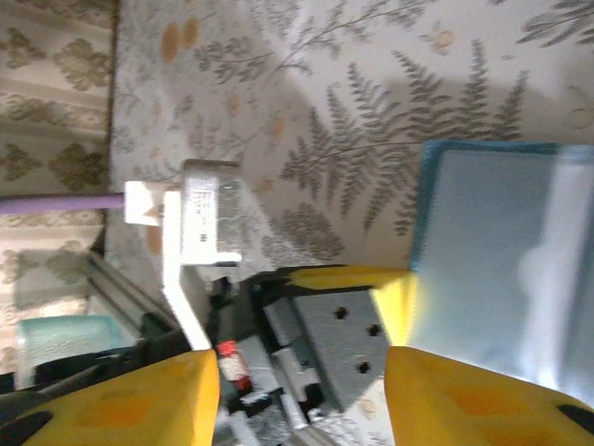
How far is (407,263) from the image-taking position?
205 millimetres

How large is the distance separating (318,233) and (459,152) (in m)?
0.100

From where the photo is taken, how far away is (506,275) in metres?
0.166

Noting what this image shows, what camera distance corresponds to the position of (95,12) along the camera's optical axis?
51.9 centimetres

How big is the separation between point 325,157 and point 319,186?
18 mm

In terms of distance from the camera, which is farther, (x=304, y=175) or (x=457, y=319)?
(x=304, y=175)

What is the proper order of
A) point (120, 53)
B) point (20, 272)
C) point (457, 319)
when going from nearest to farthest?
1. point (457, 319)
2. point (120, 53)
3. point (20, 272)

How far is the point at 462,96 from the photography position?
0.182m

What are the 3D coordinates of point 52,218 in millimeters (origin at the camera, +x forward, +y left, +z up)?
(540, 344, 7)

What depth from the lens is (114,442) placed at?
5.8cm

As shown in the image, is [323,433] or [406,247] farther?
[323,433]

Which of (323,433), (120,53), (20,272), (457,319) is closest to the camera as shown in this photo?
(457,319)

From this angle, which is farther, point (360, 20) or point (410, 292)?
point (360, 20)

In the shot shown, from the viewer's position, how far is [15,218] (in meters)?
0.510

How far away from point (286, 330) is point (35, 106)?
1.689 ft

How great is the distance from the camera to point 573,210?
0.484 ft

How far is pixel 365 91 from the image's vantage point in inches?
8.72

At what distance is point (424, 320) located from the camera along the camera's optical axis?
19.7 cm

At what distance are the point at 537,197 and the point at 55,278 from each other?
2.004 feet

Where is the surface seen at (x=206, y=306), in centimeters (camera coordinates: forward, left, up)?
(17.6, 4.1, -3.8)

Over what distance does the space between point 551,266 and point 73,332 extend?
1.684 ft

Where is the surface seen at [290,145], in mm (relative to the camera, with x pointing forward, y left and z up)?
(266, 5, 53)

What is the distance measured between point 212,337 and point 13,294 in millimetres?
522
